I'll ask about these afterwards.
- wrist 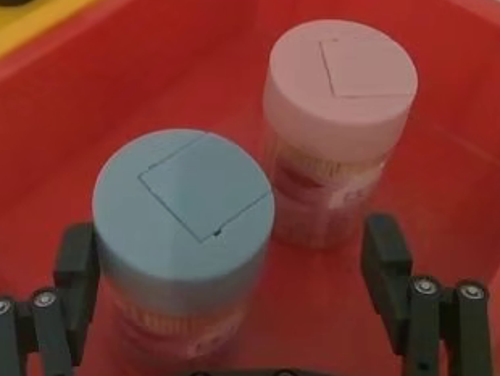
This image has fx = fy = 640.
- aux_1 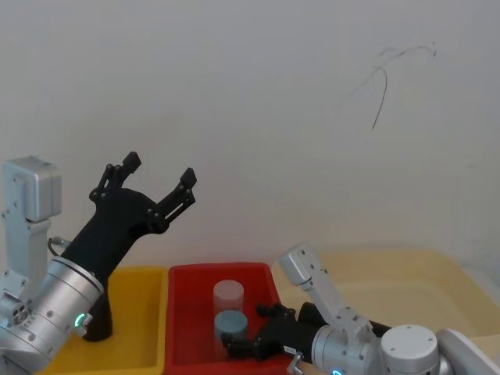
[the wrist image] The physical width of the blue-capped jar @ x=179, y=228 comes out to 4.8 cm.
